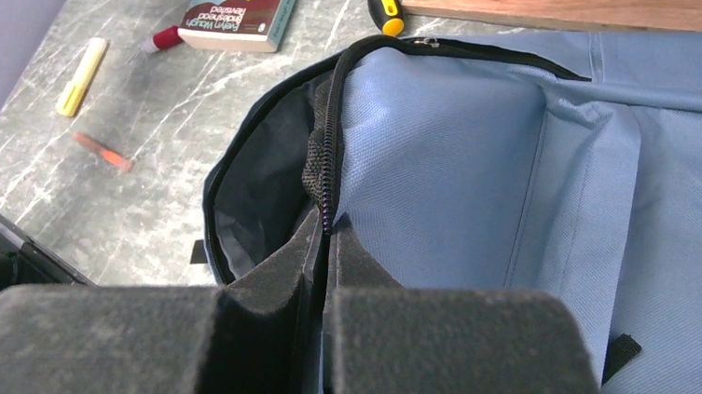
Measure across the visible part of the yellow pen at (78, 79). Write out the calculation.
Actual size ≈ 12.0 cm
Opposite edges: (62, 115), (99, 38)
Size in pixels = √((99 − 62)² + (115 − 38)²) = 85 px
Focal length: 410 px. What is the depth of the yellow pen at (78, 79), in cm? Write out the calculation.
Distance from the camera = focal length × actual size / size in pixels = 410 × 12.0 / 85 = 57.9 cm
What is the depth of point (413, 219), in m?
0.170
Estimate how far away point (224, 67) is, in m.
0.474
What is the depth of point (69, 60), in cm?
59.5
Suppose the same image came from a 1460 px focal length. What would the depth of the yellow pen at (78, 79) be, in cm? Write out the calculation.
Distance from the camera = focal length × actual size / size in pixels = 1460 × 12.0 / 85 = 206.1 cm
